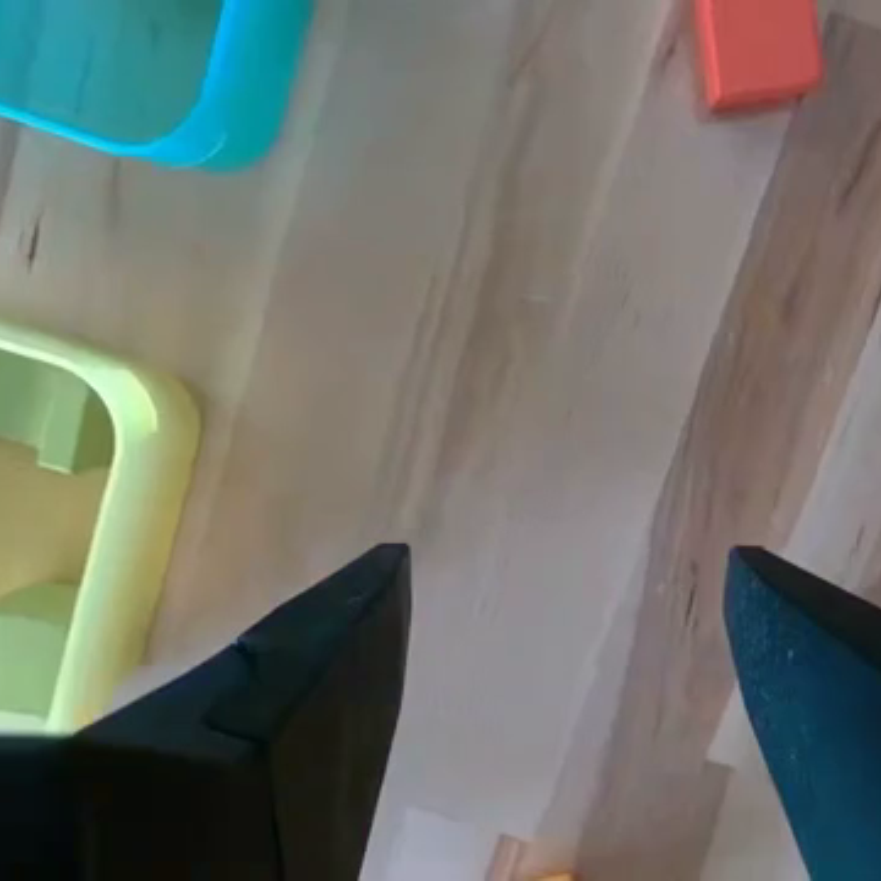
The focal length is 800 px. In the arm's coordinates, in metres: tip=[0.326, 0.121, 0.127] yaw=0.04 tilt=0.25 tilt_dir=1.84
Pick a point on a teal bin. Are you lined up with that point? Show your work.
Teal bin: at (152, 77)
Spot straight below the gripper: (570, 466)
Offset right in the picture ~ -0.125 m
Offset up in the picture ~ 0.117 m
Picture right, in the arm's axes = (cos(yaw), sin(yaw)) = (cos(0.04), sin(0.04)) = (0.999, 0.040)
Picture up, in the arm's axes = (-sin(yaw), cos(yaw)) = (-0.040, 0.999)
Move = offset right * picture right + offset up * picture up = -0.125 * (0.999, 0.040) + 0.117 * (-0.040, 0.999) = (-0.130, 0.112) m
Goal = tip + move = (0.326, 0.121) + (-0.130, 0.112) = (0.196, 0.233) m
Length of the move = sqrt((-0.130)**2 + 0.112**2) = 0.172 m
Lined up (within 0.02 m)? 0.172 >= 0.02, so no
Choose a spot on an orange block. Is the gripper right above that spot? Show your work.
Orange block: at (762, 59)
Spot straight below the gripper: (570, 466)
Offset right in the picture ~ 0.052 m
Offset up in the picture ~ 0.114 m
Picture right, in the arm's axes = (cos(yaw), sin(yaw)) = (cos(0.04), sin(0.04)) = (0.999, 0.040)
Picture up, in the arm's axes = (-sin(yaw), cos(yaw)) = (-0.040, 0.999)
Move = offset right * picture right + offset up * picture up = 0.052 * (0.999, 0.040) + 0.114 * (-0.040, 0.999) = (0.047, 0.116) m
Goal = tip + move = (0.326, 0.121) + (0.047, 0.116) = (0.373, 0.237) m
Length of the move = sqrt(0.047**2 + 0.116**2) = 0.125 m
Lined up (within 0.02 m)? 0.125 >= 0.02, so no
